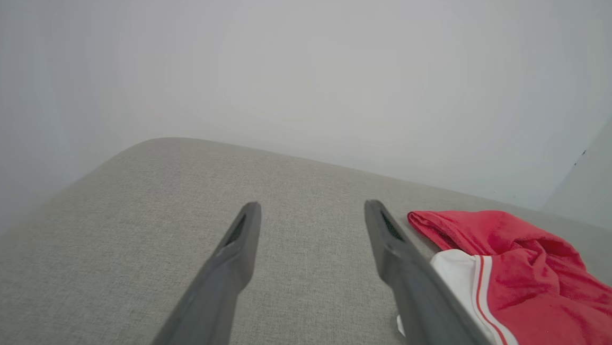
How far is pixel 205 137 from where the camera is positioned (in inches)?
25.17

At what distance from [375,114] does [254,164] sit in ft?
1.08

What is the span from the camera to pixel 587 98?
22.83 inches

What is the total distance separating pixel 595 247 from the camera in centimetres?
39.6

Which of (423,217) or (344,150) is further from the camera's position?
(344,150)

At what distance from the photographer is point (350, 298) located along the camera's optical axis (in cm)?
24.0

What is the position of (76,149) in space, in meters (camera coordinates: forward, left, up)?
(0.680, 0.604, 0.061)

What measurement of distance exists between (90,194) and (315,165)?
0.31 meters

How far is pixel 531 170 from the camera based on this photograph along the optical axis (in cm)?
67.7

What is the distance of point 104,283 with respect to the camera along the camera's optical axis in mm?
218

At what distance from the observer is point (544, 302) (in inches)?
8.25

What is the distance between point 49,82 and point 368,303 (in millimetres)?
822

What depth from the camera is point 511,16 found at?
1.647ft

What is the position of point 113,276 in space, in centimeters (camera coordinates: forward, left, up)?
(22.4, 16.6, -8.9)

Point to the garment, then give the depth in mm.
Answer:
(517, 282), 239 mm

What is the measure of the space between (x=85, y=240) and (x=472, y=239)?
0.41 metres

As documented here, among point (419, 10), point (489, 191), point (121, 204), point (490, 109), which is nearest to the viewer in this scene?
point (121, 204)

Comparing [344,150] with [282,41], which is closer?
[282,41]
